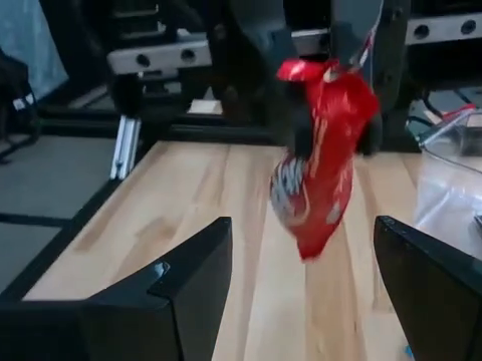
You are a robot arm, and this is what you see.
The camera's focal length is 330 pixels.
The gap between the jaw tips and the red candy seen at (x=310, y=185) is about 3.1 cm.
